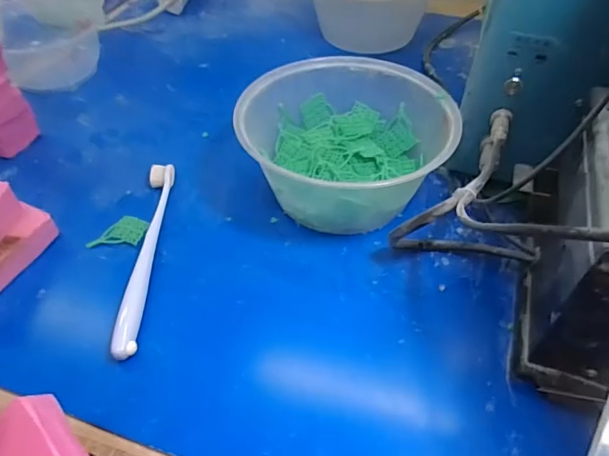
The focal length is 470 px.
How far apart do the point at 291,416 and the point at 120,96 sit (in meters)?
0.392

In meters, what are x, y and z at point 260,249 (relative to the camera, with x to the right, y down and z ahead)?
(-0.035, 0.017, 0.371)

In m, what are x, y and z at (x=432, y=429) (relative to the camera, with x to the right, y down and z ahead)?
(0.074, 0.116, 0.273)

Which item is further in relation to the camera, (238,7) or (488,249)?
(238,7)

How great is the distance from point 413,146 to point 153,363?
26.7 centimetres

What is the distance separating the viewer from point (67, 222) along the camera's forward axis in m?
0.389

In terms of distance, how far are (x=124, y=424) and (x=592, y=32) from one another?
36.9 centimetres

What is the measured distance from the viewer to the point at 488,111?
1.164 feet

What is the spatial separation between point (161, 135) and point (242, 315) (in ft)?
0.738

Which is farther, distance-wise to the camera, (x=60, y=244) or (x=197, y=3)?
(x=197, y=3)

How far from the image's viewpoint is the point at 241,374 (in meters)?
0.302

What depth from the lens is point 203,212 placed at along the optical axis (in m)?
0.395

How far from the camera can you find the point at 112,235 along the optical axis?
1.227 feet

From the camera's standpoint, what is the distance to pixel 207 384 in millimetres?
296

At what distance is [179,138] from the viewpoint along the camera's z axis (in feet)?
1.516

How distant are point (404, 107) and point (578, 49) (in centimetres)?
13.9

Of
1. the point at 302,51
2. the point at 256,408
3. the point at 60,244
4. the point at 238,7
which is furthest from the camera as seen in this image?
the point at 238,7

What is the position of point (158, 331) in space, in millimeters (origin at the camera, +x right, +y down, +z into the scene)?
(-97, 68, 313)

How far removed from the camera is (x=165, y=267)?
351 mm

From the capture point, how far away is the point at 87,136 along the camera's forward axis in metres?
0.462

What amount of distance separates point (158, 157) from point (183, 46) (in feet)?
0.715

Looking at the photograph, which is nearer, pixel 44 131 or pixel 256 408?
pixel 256 408

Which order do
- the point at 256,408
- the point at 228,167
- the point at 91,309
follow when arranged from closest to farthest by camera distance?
the point at 256,408 → the point at 91,309 → the point at 228,167
